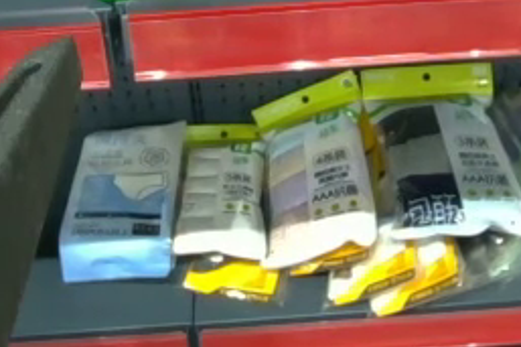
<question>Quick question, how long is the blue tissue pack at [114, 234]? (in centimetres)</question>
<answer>close to 17.4 cm</answer>
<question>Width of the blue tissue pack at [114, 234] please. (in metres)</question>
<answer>About 0.118 m.</answer>
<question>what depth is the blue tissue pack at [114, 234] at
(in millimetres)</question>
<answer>I'd estimate 717 mm.</answer>
